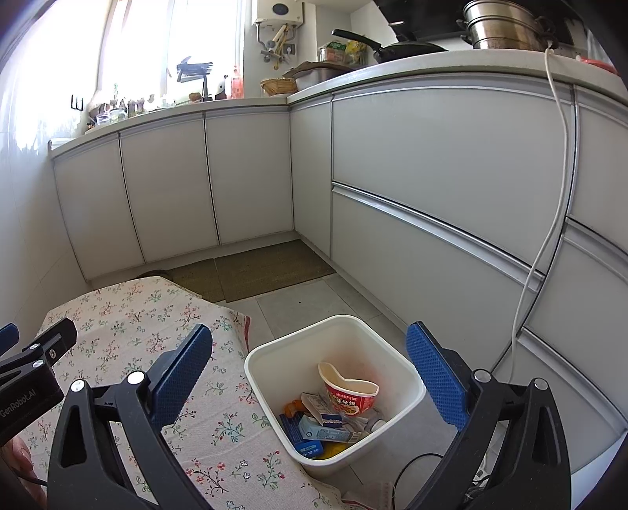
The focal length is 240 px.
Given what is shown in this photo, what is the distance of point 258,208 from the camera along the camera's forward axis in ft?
3.801

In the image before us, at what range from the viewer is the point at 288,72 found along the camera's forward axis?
2.547ft

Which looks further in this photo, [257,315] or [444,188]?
[257,315]

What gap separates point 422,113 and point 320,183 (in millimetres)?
541

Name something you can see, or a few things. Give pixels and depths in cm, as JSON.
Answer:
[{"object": "red noodle cup", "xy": [347, 394], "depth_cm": 35.8}, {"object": "white square plastic bin", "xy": [408, 377], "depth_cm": 32.3}]

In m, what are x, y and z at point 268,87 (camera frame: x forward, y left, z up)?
(0.986, 0.206, 0.871)

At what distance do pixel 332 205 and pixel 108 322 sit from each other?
80.4cm

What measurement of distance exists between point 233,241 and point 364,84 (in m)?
0.924

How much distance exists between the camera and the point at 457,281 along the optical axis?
0.451 meters

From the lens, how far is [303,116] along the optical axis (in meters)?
0.901

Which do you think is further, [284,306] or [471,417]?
[284,306]

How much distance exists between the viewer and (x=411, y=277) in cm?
58.9

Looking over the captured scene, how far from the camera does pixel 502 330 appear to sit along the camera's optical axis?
1.145 ft

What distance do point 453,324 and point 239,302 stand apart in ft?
2.412

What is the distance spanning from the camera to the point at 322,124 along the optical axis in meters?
0.791

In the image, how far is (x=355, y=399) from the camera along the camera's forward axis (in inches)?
13.96

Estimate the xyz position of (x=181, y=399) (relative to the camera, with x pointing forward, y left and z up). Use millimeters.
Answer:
(73, 49, -54)

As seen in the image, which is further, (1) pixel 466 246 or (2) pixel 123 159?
(2) pixel 123 159
